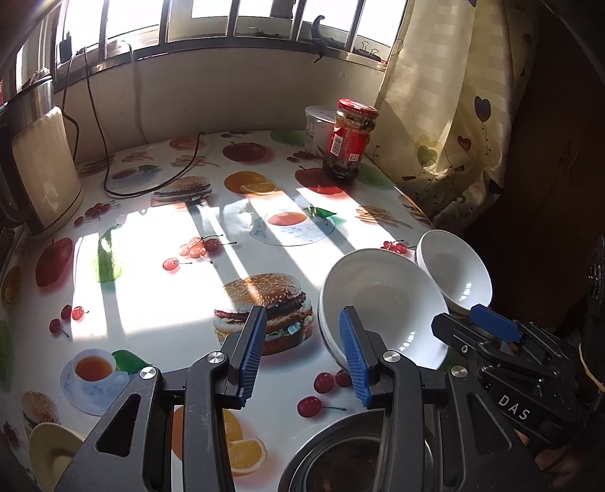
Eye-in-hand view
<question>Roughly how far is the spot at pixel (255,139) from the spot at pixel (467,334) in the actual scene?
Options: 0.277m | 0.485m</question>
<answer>0.485m</answer>
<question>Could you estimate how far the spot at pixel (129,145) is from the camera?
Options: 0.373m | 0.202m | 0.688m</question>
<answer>0.373m</answer>
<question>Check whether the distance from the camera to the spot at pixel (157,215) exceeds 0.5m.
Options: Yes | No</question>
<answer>No</answer>
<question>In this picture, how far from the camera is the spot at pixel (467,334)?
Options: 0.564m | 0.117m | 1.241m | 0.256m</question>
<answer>0.117m</answer>
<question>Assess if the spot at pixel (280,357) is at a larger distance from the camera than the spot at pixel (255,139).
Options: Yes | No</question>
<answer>No</answer>
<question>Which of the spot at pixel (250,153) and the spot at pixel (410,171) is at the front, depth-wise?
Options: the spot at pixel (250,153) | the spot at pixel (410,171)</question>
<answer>the spot at pixel (250,153)</answer>
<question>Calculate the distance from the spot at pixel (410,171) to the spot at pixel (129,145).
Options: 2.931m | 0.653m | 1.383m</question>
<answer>0.653m</answer>
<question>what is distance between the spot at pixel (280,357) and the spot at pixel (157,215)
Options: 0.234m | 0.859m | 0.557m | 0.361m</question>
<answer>0.234m</answer>
